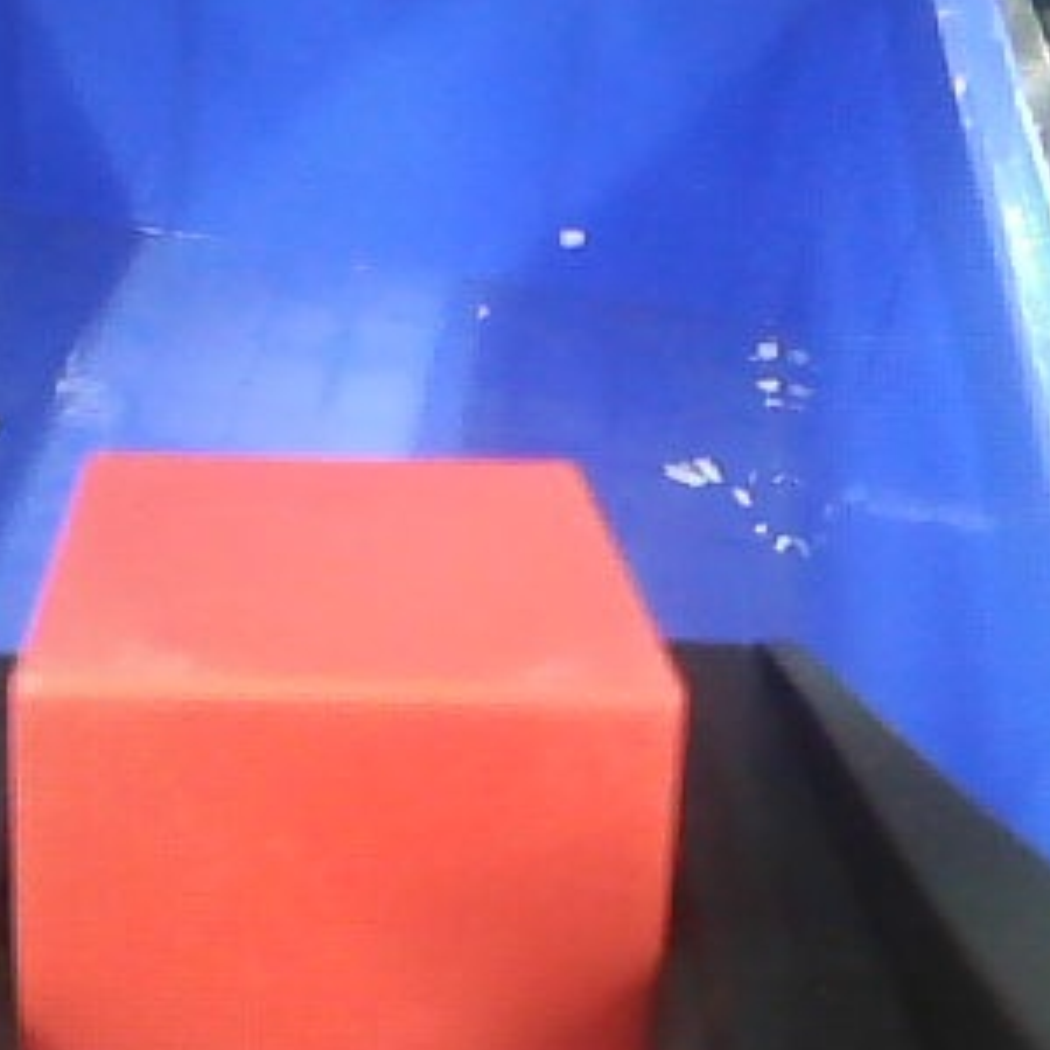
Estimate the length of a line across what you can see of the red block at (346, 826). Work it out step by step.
Real span ≈ 3.3 cm
Opposite edges: (15, 826), (673, 826)
Span in the image = 673 - 15 = 658 px
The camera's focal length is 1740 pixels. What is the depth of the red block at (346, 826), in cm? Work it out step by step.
Distance = focal length * real span / span in the image = 1740 * 3.3 / 658 = 8.7 cm
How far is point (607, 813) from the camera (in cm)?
8.8
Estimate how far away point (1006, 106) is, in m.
0.43
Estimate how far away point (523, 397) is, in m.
0.59
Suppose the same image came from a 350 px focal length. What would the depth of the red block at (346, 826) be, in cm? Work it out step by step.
Distance = focal length * real span / span in the image = 350 * 3.3 / 658 = 1.8 cm
